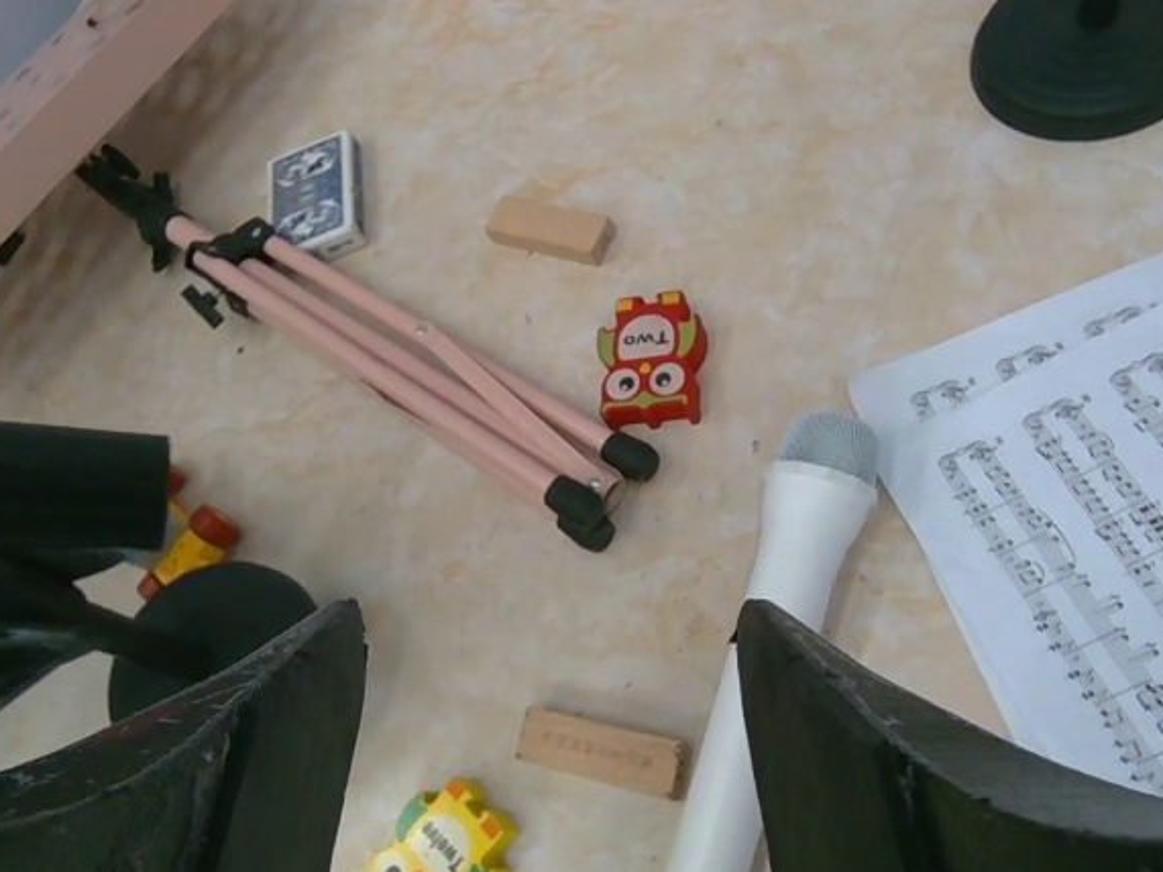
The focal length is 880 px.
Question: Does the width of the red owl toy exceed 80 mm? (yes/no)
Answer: No.

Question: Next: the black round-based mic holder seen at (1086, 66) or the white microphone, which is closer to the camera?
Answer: It's the white microphone.

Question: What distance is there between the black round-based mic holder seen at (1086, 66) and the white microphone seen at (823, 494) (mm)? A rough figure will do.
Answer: I'd say 261 mm.

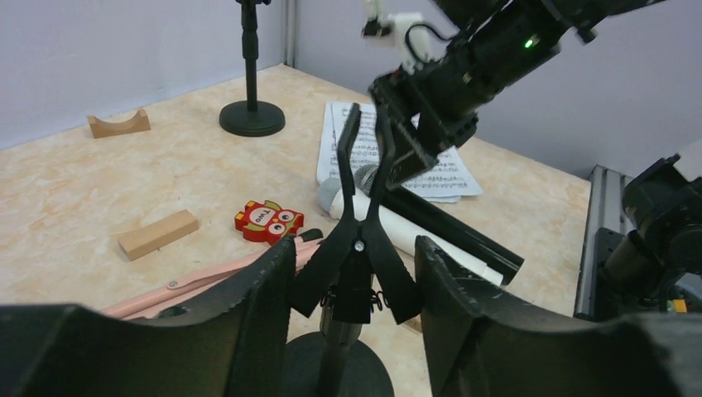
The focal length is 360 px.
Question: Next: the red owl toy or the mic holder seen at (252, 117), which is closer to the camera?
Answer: It's the red owl toy.

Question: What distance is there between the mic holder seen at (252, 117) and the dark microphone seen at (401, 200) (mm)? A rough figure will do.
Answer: I'd say 308 mm.

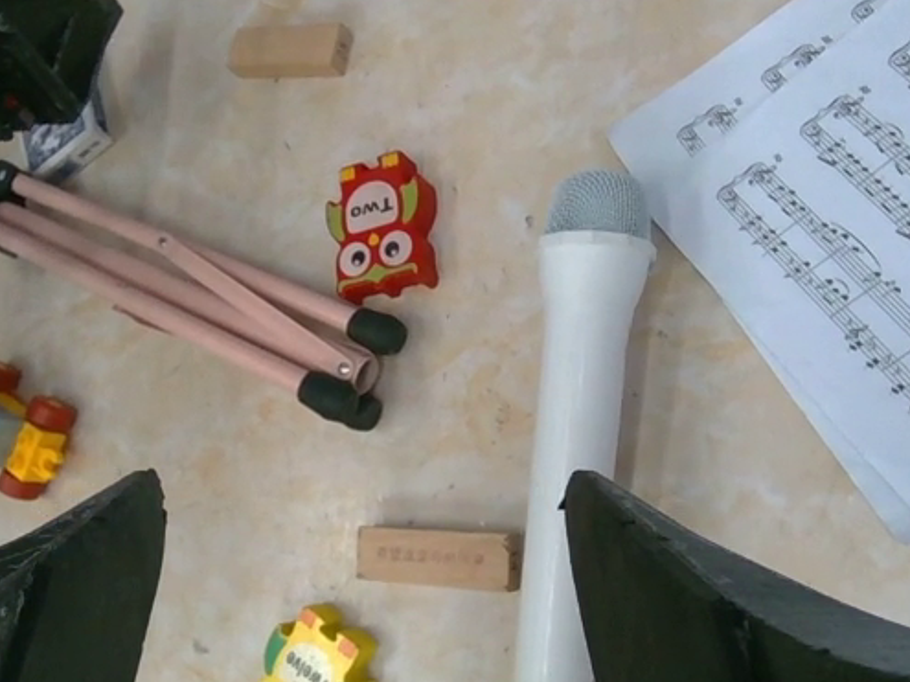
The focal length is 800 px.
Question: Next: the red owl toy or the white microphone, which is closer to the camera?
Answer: It's the white microphone.

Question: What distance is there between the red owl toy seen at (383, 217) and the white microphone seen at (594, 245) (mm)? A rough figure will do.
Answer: I'd say 120 mm.

